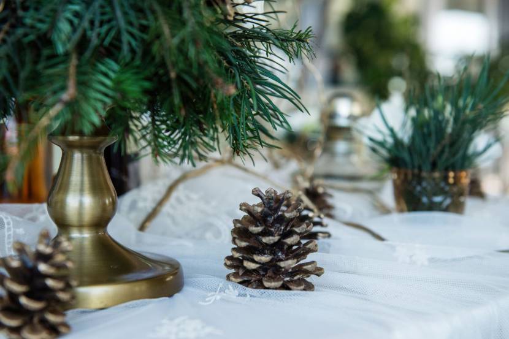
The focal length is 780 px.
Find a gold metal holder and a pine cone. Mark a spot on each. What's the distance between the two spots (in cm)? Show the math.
Gold metal holder: at (92, 238), depth ≈ 54.5 cm
Pine cone: at (272, 244), depth ≈ 56.4 cm
Offset across the image ≈ 12.6 cm
Depth offset = 56.4 - 54.5 = 1.9 cm
Straight-line distance = √(offset across the image² + depth offset²) = √(12.6² + 1.9²) = 12.7 cm
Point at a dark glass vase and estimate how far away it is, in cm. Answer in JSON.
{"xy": [430, 190], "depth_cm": 79.2}
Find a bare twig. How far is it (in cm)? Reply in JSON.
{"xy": [250, 173], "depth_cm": 82.2}
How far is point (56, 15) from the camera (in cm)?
48.6
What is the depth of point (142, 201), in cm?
79.1
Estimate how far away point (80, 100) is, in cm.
47.8
